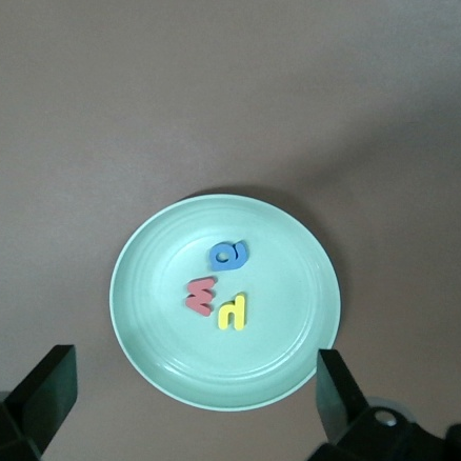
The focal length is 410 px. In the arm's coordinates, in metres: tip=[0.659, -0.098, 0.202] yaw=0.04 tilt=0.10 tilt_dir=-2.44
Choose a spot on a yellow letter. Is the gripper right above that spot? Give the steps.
Yellow letter: pixel (235, 307)
Where the gripper would land: (229, 252)
Error right in the picture: about 0.004 m
Error up in the picture: about -0.052 m
Picture right, in the arm's axes = (cos(yaw), sin(yaw)) = (cos(0.04), sin(0.04)) = (0.999, 0.040)
Picture up, in the arm's axes = (-sin(yaw), cos(yaw)) = (-0.040, 0.999)
Move = error right * picture right + error up * picture up = 0.004 * (0.999, 0.040) + (-0.052) * (-0.040, 0.999) = (0.006, -0.052) m
New position = tip + move = (0.659, -0.098) + (0.006, -0.052) = (0.665, -0.150) m
Distance to move = sqrt(0.006^2 + (-0.052)^2) = 0.052 m
Lined up (within 0.02 m)? 0.052 >= 0.02, so no
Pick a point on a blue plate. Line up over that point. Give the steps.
Blue plate: pixel (267, 276)
Where the gripper would land: (229, 252)
Error right in the picture: about 0.033 m
Error up in the picture: about -0.023 m
Picture right, in the arm's axes = (cos(yaw), sin(yaw)) = (cos(0.04), sin(0.04)) = (0.999, 0.040)
Picture up, in the arm's axes = (-sin(yaw), cos(yaw)) = (-0.040, 0.999)
Move = error right * picture right + error up * picture up = 0.033 * (0.999, 0.040) + (-0.023) * (-0.040, 0.999) = (0.034, -0.022) m
New position = tip + move = (0.659, -0.098) + (0.034, -0.022) = (0.693, -0.120) m
Distance to move = sqrt(0.034^2 + (-0.022)^2) = 0.040 m
Lined up before moving (within 0.02 m)? 0.040 >= 0.02, so no
